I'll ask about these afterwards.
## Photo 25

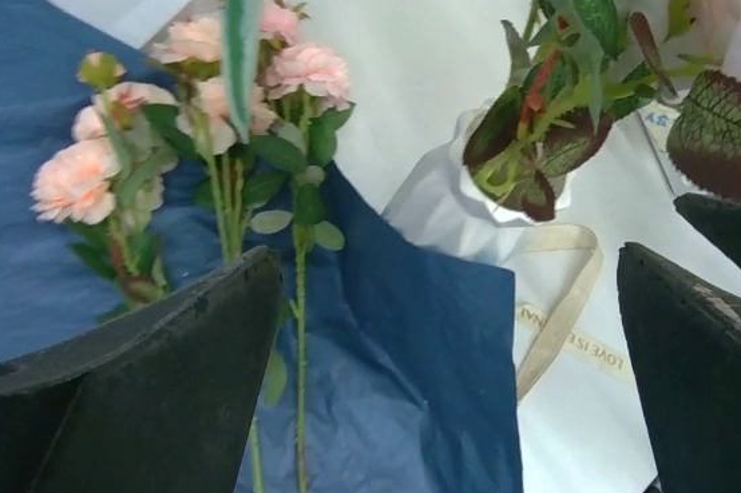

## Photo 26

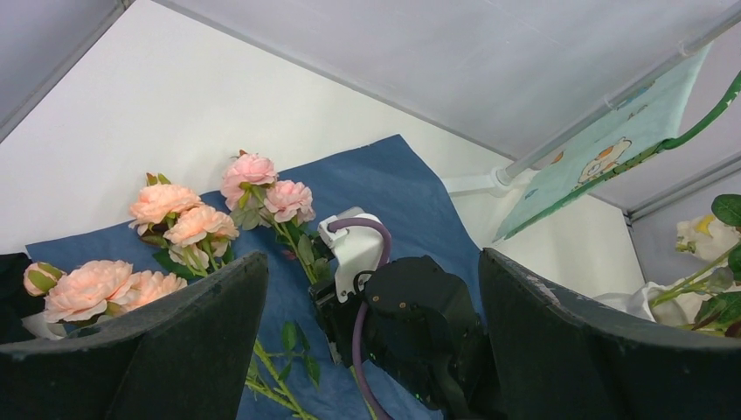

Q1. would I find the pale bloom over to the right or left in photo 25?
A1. Left

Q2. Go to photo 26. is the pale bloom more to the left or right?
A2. Left

